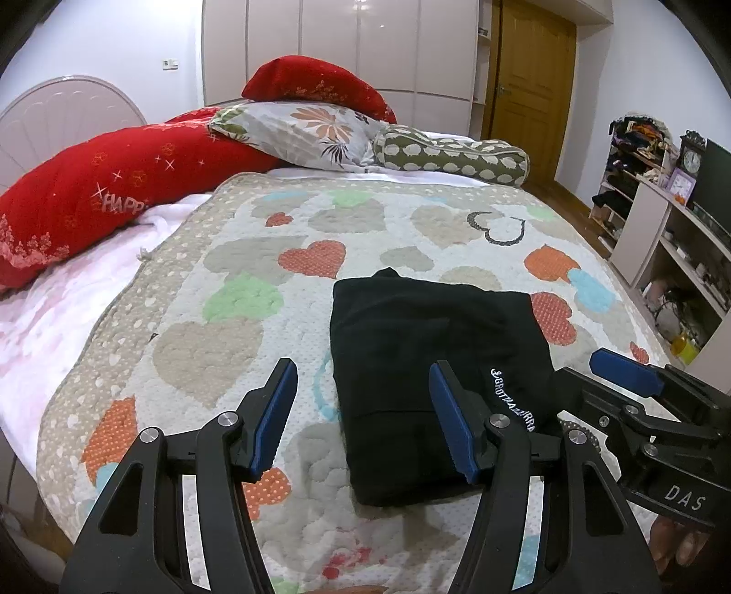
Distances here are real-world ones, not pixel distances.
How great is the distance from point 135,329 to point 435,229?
44.9 centimetres

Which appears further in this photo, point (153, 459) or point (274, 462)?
point (274, 462)

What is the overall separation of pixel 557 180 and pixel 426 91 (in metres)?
1.93

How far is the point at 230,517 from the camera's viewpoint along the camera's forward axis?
0.137 ft

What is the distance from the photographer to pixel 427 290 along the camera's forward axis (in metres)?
0.24

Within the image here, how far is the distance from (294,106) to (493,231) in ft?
1.93

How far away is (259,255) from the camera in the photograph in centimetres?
36.8

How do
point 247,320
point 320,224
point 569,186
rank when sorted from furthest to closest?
1. point 569,186
2. point 320,224
3. point 247,320

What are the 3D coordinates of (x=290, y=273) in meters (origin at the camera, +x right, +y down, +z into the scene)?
(-0.088, -0.032, 0.340)

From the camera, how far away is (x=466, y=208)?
497mm

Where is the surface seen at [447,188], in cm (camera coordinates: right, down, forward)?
(19.2, -24.9, 57.9)

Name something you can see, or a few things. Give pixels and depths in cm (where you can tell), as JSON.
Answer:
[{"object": "red bolster", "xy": [92, 201]}, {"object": "floral pillow", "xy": [311, 133], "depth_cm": 58.2}, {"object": "black pants", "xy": [392, 365], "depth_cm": 19.4}, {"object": "spotted roll cushion", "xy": [452, 156], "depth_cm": 61.8}, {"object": "heart-patterned quilt", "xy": [192, 347], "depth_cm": 24.7}]

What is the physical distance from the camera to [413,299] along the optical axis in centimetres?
23.4

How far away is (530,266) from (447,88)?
6.429 ft

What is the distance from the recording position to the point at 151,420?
0.18 meters

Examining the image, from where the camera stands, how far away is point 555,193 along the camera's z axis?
235.1cm

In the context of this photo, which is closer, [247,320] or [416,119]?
[247,320]

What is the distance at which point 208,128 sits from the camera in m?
0.52
